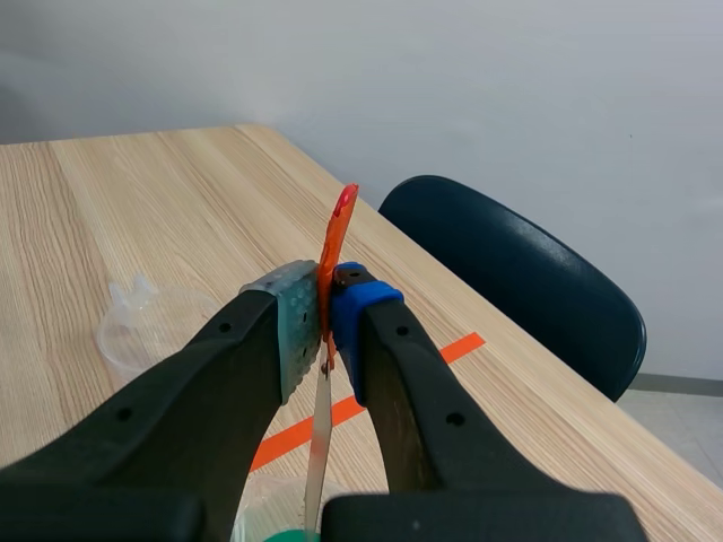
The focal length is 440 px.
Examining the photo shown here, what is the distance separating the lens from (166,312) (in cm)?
40.0

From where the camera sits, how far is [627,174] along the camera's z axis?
980mm

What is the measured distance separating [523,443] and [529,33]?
729mm

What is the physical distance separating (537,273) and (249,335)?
1.841 ft

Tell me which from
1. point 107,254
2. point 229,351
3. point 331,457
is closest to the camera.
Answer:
point 229,351

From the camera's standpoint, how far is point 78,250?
529mm

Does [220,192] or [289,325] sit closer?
[289,325]

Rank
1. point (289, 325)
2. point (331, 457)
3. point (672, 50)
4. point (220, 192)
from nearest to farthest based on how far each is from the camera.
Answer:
point (289, 325) < point (331, 457) < point (220, 192) < point (672, 50)

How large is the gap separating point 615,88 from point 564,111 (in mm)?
101

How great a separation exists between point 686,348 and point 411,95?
3.723 ft

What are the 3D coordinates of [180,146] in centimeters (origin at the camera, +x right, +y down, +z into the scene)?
(-33.2, -21.6, 77.5)

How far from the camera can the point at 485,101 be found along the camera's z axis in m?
0.884

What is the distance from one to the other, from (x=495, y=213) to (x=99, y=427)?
0.632 metres

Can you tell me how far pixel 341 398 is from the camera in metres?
0.428

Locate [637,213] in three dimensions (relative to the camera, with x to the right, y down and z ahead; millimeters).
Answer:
(640, -130, 1041)

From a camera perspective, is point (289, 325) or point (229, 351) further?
point (289, 325)

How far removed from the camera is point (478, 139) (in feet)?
3.059

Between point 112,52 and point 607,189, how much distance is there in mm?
1063

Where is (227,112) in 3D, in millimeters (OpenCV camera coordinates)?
(-285, -316, 889)

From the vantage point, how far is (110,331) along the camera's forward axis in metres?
0.350

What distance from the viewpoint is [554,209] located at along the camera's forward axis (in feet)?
3.396

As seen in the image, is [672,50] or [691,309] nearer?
[672,50]

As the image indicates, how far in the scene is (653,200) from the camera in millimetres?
1020
